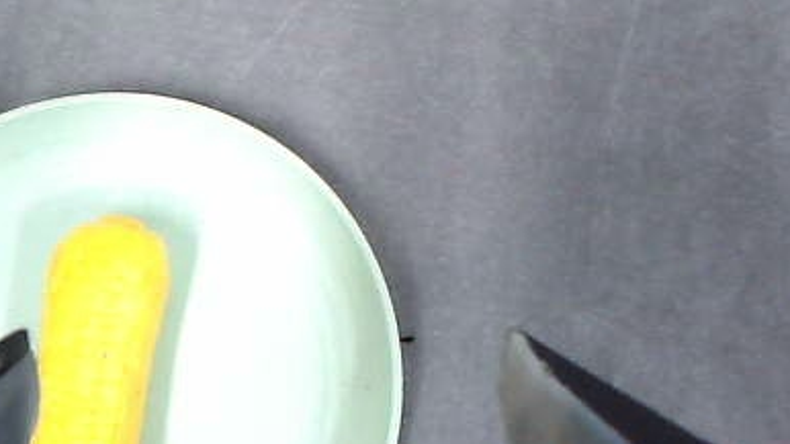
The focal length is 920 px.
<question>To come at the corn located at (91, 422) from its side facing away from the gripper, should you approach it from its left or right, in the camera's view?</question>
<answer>Left.</answer>
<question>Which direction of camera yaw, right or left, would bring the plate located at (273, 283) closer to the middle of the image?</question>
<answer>Left.</answer>
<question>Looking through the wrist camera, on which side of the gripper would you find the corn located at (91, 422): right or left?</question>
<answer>Left.</answer>
